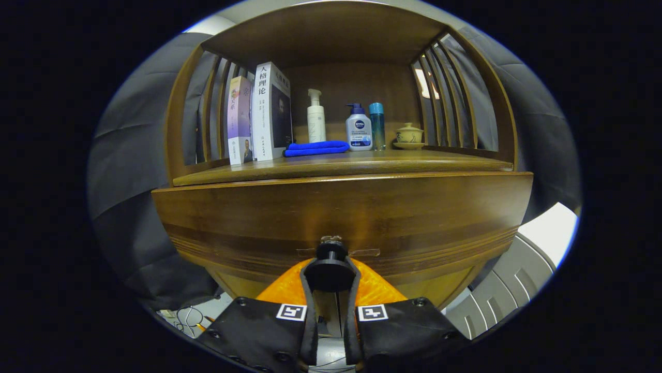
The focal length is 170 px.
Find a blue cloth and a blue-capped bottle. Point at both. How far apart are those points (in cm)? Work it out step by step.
Blue cloth: pixel (325, 146), depth ≈ 33.5 cm
Blue-capped bottle: pixel (375, 106), depth ≈ 35.0 cm
Offset across the image ≈ 17.4 cm
Depth offset = 35.0 - 33.5 = 1.5 cm
Straight-line distance = √(offset across the image² + depth offset²) = √(17.4² + 1.5²) = 17.5 cm
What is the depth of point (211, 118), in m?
0.267
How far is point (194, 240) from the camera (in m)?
0.179
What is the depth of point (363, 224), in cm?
14.9
